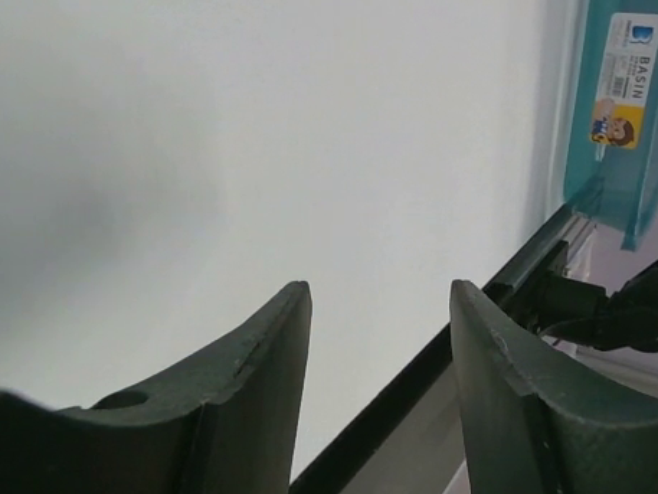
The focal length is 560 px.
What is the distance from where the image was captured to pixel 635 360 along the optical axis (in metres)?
0.856

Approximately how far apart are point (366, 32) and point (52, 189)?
147 millimetres

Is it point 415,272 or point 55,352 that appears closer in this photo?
point 55,352

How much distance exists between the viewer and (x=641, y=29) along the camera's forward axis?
0.495 m

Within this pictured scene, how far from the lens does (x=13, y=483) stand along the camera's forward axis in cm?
4.1

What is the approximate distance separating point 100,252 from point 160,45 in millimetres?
58

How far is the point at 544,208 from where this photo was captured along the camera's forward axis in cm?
55.3

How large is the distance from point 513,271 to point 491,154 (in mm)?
157

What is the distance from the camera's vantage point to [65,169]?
0.143 metres

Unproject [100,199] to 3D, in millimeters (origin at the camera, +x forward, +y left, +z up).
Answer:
(153, 59, 13)

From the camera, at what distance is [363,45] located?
238 millimetres

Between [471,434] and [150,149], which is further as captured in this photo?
[150,149]

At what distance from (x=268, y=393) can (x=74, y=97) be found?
0.291ft

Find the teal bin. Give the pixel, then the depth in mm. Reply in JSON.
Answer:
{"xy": [629, 66], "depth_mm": 509}

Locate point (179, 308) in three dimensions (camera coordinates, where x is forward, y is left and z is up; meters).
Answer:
(0.187, 0.047, -0.019)

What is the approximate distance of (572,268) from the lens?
69.0 cm

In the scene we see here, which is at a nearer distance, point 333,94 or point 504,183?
point 333,94

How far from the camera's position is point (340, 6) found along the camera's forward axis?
0.218 metres
